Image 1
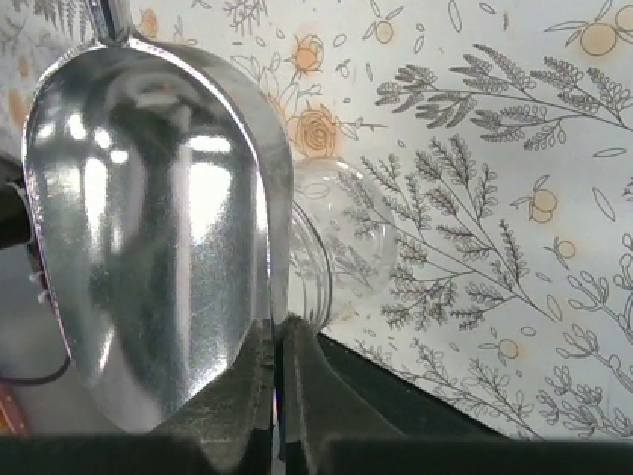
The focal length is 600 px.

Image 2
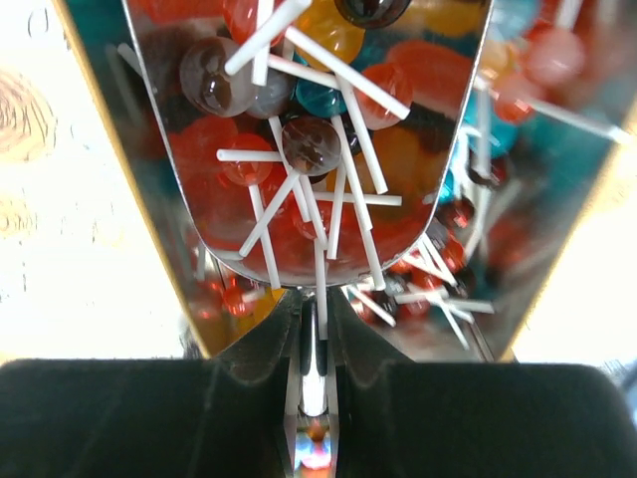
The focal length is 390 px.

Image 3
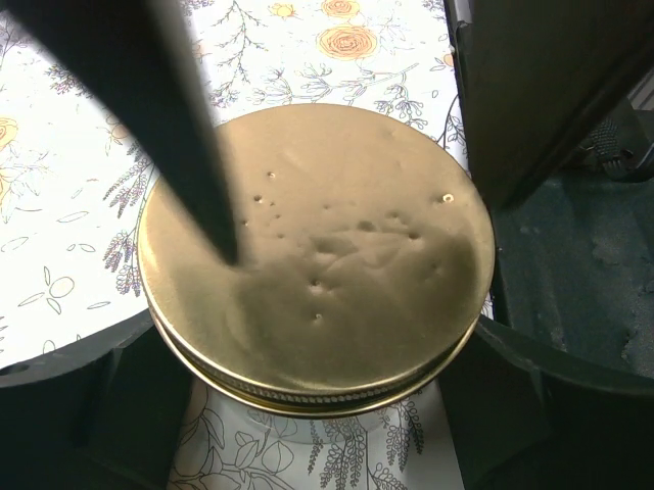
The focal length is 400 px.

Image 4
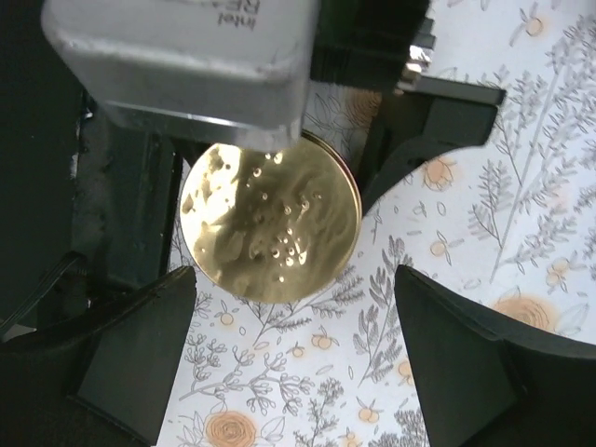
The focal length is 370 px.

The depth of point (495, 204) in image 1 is 24.8 centimeters.
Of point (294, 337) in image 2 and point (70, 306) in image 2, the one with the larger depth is point (70, 306) in image 2.
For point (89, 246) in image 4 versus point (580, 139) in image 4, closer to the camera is point (580, 139) in image 4.
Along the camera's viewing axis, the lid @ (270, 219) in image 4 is 17.5 centimeters out.
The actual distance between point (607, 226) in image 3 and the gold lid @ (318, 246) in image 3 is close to 13.7 centimeters.
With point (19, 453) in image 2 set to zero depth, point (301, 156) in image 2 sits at 7.7 centimeters.
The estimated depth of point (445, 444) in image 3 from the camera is 12.1 centimeters.
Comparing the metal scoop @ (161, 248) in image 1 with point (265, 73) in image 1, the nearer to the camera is the metal scoop @ (161, 248) in image 1.
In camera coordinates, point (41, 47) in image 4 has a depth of 21.6 centimeters.
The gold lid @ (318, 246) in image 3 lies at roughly 9.1 centimeters from the camera.
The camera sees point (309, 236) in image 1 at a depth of 33.0 centimeters.
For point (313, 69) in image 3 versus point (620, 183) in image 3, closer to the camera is point (620, 183) in image 3.
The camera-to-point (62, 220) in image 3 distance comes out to 15.6 centimeters.
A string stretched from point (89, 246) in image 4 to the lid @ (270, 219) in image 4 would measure 15.0 centimeters.
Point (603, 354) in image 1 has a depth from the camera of 23.4 centimeters.
